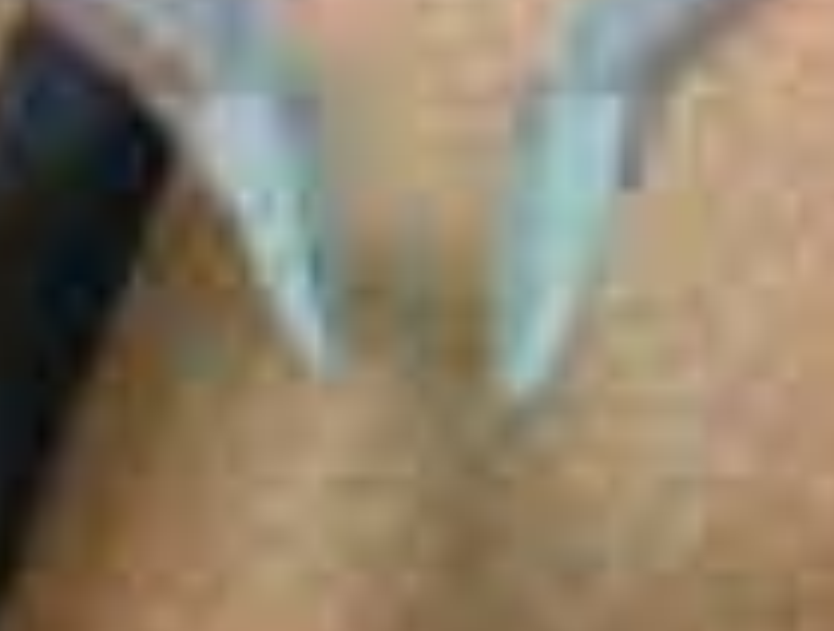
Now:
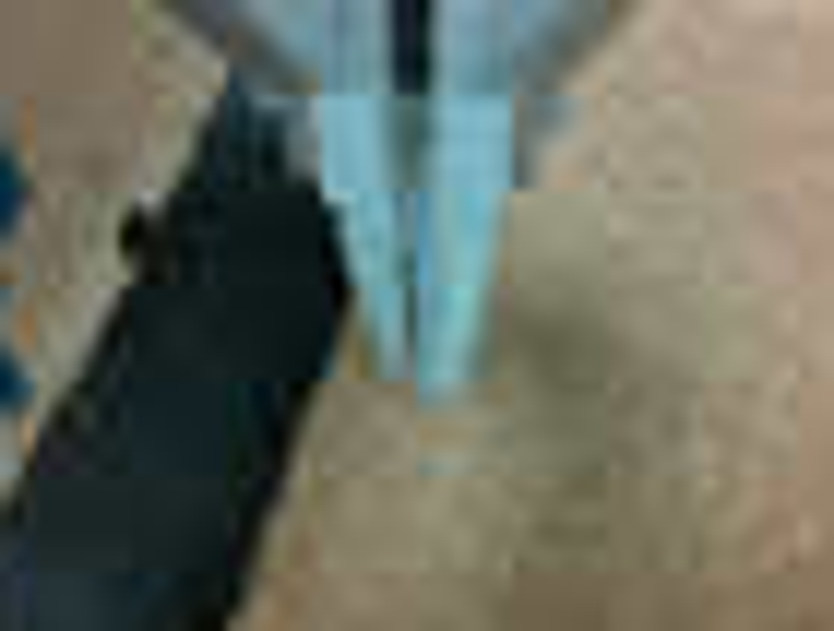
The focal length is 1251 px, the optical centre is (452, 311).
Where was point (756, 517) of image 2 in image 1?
[532, 460]
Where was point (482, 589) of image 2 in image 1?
[274, 545]
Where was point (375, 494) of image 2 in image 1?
[178, 463]
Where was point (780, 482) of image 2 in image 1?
[556, 424]
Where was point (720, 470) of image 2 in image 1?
[502, 417]
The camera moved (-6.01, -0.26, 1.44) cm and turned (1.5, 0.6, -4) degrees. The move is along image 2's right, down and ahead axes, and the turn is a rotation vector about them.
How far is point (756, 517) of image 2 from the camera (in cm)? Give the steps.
In image 1: (532, 460)
Lens distortion: small
Without the rotation = (532, 460) rotated by (-1.5, -0.6, 4) degrees = (507, 498)
Shift in x = 507 − 756 = -249 px
Pixels from centre = 507 − 452 = 55 px
Depth = (focal length × move right − pixels from centre × move ahead) / shift = (1251 × (-6.01) − 55 × 1.44) / (-249) = (-7518.51 − 79.2) / (-249) = -7597.71 / (-249) = 30.5 cm
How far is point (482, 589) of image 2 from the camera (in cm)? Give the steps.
In image 1: (274, 545)
Lens distortion: small
Without the rotation = (274, 545) rotated by (-1.5, -0.6, 4) degrees = (243, 566)
Shift in x = 243 − 482 = -239 px
Pixels from centre = 243 − 452 = -209 px
Depth = (focal length × move right − pixels from centre × move ahead) / shift = (1251 × (-6.01) − (-209) × 1.44) / (-239) = (-7518.51 − (-300.96)) / (-239) = -7217.55 / (-239) = 30.2 cm
